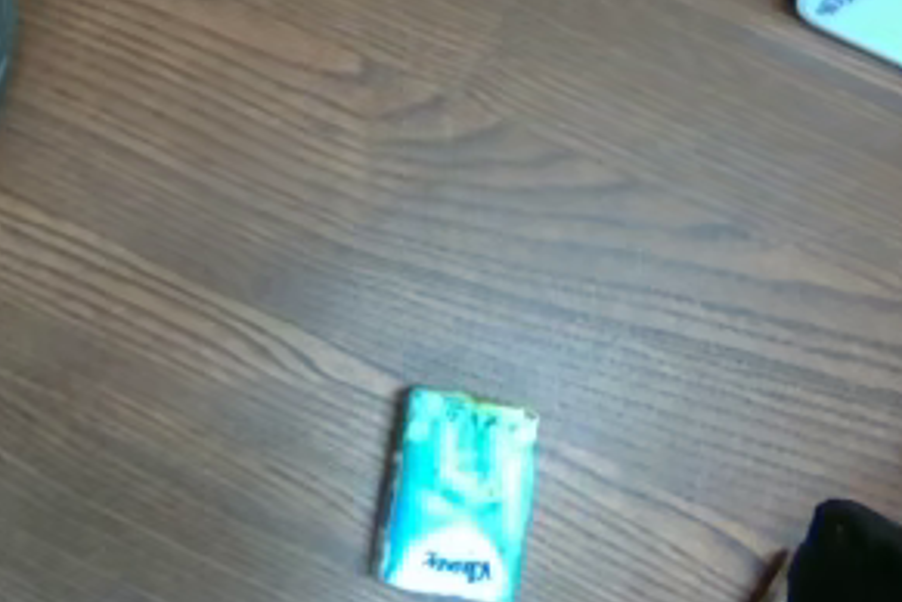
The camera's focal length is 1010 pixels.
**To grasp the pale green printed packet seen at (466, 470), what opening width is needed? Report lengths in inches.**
Roughly 2.0 in.

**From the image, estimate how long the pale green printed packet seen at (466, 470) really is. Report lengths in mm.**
My estimate is 73 mm.

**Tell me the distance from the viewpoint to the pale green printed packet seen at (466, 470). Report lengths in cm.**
About 38.7 cm from the camera.

